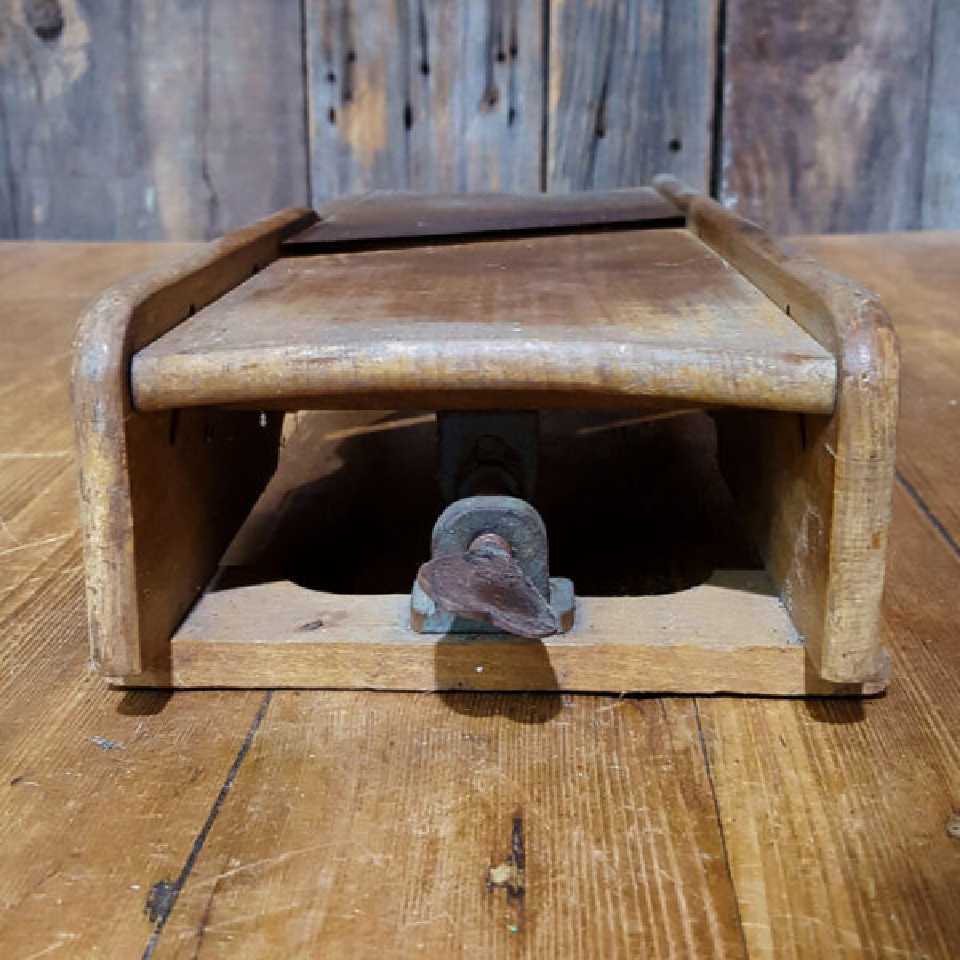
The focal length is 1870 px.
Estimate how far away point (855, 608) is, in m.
0.332
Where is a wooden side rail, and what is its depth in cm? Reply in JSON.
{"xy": [815, 456], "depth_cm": 34.3}
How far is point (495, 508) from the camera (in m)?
0.346
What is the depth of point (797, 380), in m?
0.329
